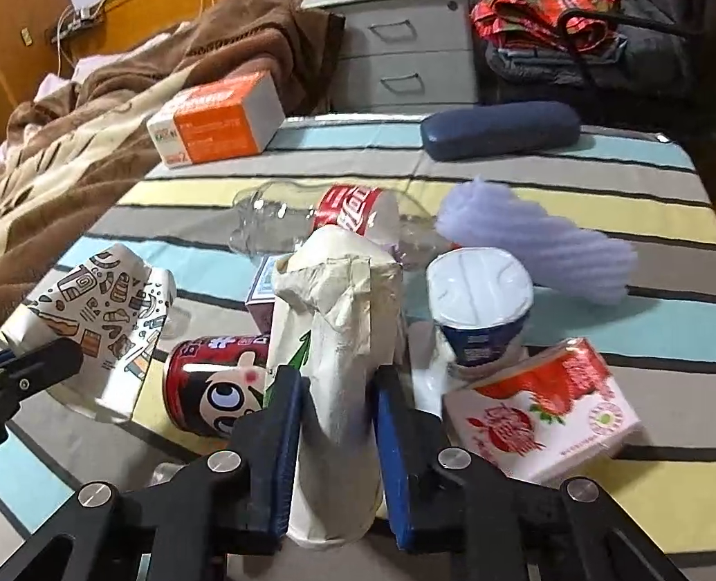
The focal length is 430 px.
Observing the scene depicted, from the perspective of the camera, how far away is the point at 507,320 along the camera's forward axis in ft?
0.512

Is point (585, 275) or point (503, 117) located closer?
point (585, 275)

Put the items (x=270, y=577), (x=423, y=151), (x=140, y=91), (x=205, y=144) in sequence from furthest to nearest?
1. (x=140, y=91)
2. (x=205, y=144)
3. (x=423, y=151)
4. (x=270, y=577)

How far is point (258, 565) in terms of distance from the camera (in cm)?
15.5

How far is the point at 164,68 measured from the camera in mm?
958

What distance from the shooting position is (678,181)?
0.276 meters

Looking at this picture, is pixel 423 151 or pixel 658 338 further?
pixel 423 151

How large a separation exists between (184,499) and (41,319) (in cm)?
14.8

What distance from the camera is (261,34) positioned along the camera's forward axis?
801 millimetres

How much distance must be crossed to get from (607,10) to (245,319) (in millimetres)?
891

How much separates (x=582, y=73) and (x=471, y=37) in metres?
0.329

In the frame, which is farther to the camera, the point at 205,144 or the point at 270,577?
the point at 205,144

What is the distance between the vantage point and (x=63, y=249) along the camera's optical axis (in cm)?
46.8

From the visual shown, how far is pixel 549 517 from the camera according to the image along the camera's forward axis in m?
0.066

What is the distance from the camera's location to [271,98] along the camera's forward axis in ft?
1.444

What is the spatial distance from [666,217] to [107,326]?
36.6cm

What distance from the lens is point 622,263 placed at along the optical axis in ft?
0.633

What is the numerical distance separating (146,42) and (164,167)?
1.358 meters

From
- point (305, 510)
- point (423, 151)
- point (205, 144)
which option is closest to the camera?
point (305, 510)

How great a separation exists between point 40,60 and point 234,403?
2.144 metres

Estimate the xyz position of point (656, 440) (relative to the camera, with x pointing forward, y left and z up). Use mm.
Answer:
(157, -142, -72)

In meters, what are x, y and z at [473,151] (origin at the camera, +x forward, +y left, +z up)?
(0.339, -0.099, 0.117)

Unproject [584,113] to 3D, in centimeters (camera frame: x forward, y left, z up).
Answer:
(63.6, -41.0, 30.9)
